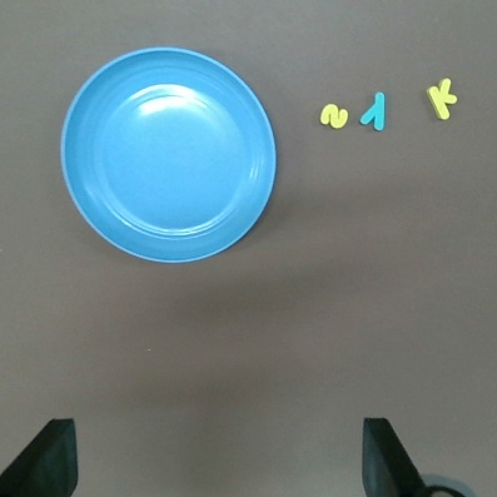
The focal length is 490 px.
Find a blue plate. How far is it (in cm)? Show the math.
Pixel: (168, 147)
Opposite edges: (168, 48), (168, 262)
Size in the image = 262 - 48 = 214 px
Real size ≈ 19.6 cm
Distance from the camera = focal length · real size / size in the image = 490 · 19.6 / 214 = 44.9 cm
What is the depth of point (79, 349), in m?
0.527
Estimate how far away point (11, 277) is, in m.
0.503
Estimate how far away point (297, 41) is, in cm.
44.5
